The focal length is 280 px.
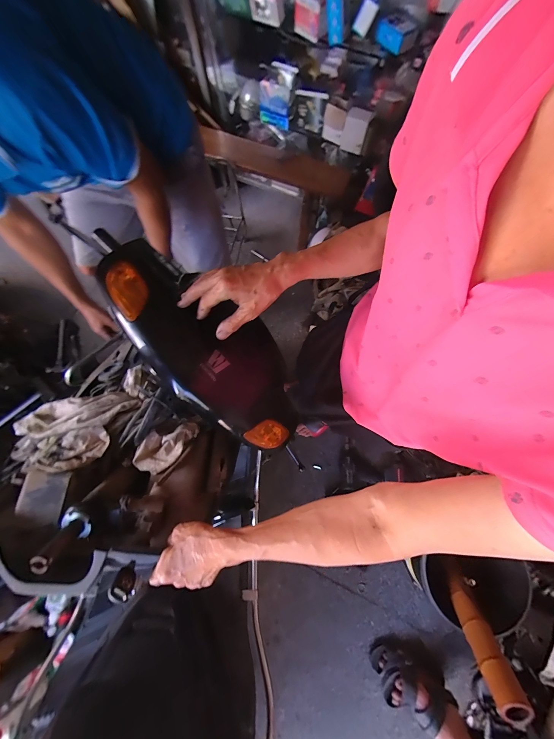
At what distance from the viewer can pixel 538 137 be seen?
0.484ft

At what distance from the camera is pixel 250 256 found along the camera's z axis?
1.562 m

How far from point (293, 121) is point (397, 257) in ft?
4.350

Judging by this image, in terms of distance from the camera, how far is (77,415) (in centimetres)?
51.1

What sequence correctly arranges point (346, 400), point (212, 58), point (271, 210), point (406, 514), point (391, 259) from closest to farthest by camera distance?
point (406, 514) → point (391, 259) → point (346, 400) → point (212, 58) → point (271, 210)

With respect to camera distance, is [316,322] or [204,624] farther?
[316,322]

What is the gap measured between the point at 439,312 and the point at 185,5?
157.6cm

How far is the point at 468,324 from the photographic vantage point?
20.6 cm

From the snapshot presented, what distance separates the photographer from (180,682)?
0.657 meters

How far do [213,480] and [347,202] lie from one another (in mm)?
1276

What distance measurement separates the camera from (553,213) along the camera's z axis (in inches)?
5.78

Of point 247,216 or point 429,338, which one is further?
point 247,216

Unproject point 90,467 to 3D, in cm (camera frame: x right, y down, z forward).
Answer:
(-33.6, 17.7, 49.7)

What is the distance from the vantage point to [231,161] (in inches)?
47.41

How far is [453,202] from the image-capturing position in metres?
0.181

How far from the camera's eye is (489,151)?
15.9 cm

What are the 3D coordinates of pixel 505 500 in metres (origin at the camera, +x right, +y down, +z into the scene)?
(0.157, 0.090, 0.189)

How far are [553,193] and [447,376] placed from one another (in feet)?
0.450

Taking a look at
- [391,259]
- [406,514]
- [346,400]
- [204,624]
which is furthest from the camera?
[204,624]

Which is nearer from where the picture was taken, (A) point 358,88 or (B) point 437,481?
(B) point 437,481

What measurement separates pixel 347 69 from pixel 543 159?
1.563 metres

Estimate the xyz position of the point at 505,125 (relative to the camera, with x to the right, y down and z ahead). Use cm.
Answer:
(12.4, -13.3, 15.0)

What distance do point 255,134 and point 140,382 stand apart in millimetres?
1420
